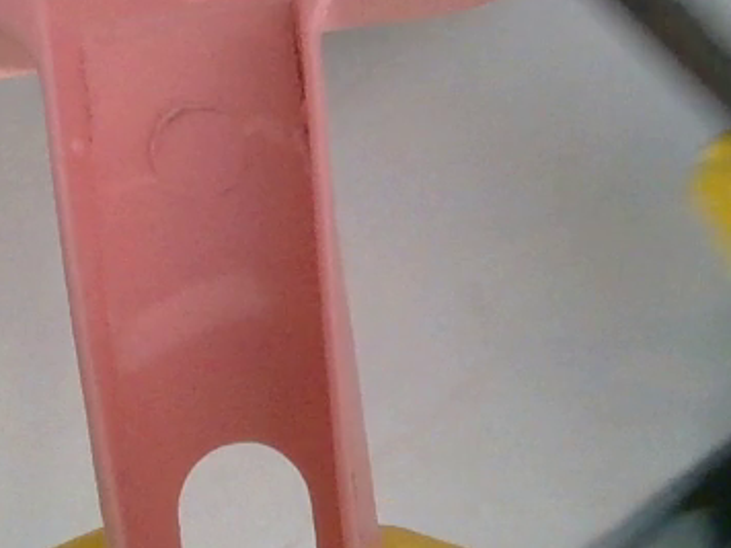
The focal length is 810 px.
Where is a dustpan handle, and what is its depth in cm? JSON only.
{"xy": [212, 329], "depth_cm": 7.9}
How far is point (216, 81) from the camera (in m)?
0.079
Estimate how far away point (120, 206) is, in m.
0.080
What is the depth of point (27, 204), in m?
0.276
